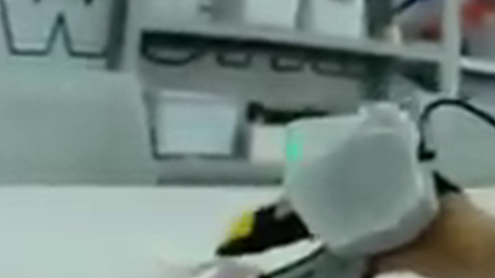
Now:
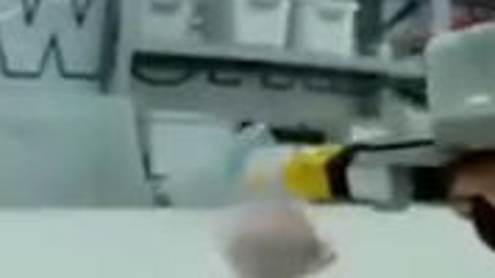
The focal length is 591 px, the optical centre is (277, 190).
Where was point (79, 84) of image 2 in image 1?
[86, 62]
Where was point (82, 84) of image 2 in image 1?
[89, 62]
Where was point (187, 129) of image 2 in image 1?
[195, 108]
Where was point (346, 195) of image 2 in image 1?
moved
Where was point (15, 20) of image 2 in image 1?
out of view
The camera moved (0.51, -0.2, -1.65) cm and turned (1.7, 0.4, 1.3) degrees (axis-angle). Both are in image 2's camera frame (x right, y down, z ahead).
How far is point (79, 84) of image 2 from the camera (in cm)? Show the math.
In image 1: (86, 62)
Lens distortion: too large to triangulate
Depth by eye ≈ 317.8 cm
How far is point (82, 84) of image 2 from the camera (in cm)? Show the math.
In image 1: (89, 62)
Lens distortion: too large to triangulate
Depth by eye ≈ 318.4 cm
